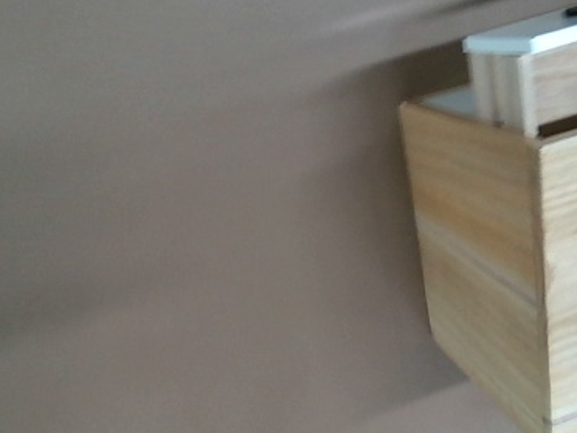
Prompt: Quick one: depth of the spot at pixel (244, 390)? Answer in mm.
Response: 594 mm

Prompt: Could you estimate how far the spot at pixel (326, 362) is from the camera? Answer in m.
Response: 0.609 m

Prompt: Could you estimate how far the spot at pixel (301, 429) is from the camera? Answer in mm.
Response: 627 mm

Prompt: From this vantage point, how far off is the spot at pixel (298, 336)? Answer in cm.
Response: 59.1 cm

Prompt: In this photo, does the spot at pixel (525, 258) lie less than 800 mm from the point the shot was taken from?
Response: Yes

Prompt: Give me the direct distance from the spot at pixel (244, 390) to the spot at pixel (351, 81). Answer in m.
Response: 0.314 m

